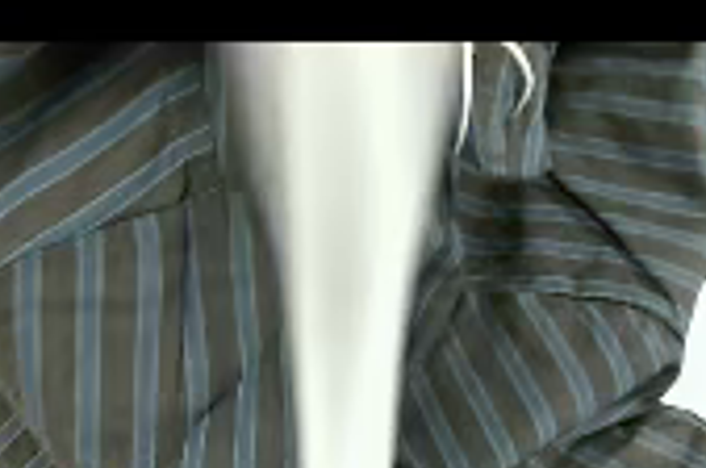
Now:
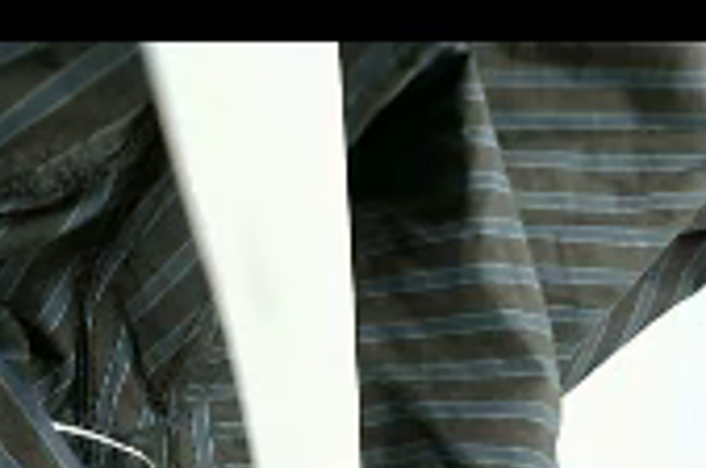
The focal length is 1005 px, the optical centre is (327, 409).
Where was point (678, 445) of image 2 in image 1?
out of view
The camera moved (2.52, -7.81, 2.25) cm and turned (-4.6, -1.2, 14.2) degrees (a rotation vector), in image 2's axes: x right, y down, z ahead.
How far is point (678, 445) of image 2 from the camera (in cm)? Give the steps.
Same point in image 1: out of view, so can't triangulate
Estimated depth ~ 32.3 cm
